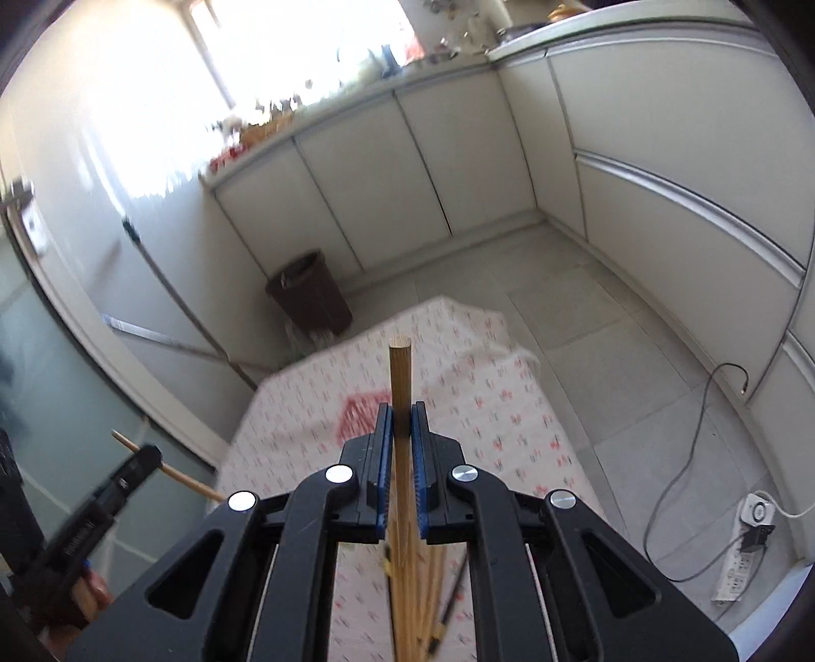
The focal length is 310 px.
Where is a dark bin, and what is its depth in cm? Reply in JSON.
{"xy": [304, 288], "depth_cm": 104.3}
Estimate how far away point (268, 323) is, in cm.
119.5
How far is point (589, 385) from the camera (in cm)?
65.1
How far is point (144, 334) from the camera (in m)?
0.546
